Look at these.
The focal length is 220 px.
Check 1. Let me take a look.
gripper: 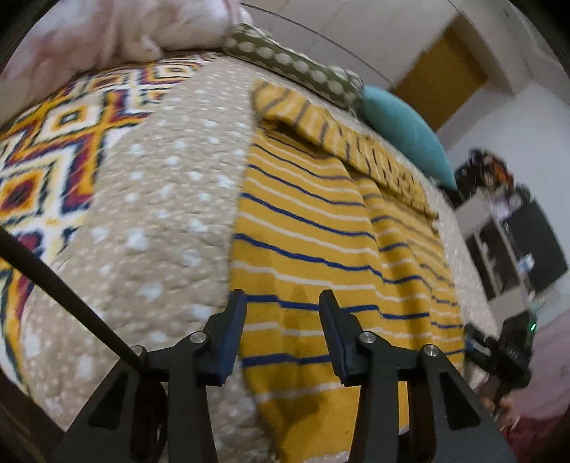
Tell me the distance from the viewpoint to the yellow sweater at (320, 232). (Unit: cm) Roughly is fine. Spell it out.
Twenty centimetres
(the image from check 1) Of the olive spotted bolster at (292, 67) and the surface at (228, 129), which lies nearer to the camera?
The surface at (228, 129)
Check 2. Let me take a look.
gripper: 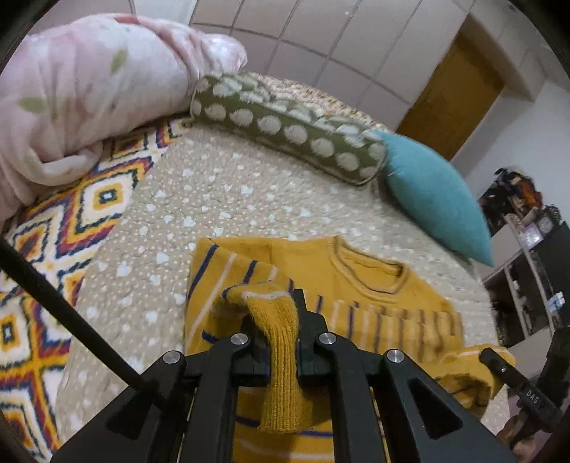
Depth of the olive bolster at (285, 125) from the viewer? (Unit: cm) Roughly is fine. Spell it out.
Thirty-six centimetres
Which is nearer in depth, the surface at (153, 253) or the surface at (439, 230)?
The surface at (153, 253)
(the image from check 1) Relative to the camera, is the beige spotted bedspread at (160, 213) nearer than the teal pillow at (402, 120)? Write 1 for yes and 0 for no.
1
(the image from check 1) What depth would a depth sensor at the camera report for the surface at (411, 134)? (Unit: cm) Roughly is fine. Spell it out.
Fifty-one centimetres
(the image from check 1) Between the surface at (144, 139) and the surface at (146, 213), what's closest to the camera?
The surface at (146, 213)
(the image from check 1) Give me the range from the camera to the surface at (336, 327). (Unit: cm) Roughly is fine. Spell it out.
Nine centimetres
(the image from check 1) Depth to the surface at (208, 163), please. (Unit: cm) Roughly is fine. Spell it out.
Nineteen centimetres
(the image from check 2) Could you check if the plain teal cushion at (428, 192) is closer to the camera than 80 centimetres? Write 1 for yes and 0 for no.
1
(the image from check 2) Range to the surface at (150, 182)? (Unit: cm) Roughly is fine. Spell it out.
Twenty-six centimetres
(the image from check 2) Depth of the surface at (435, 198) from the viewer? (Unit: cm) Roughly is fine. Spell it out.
Thirty-six centimetres
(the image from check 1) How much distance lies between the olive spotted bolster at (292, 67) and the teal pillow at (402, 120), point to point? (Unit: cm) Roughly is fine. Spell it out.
Thirty-four centimetres
